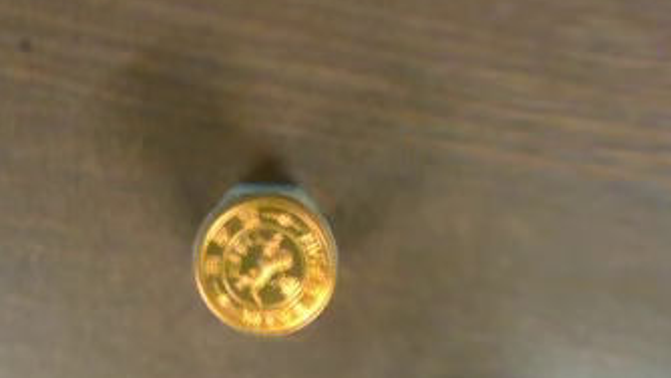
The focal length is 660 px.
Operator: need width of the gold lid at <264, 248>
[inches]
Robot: About 1.5 inches
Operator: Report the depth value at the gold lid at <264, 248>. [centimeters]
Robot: About 18.0 centimeters
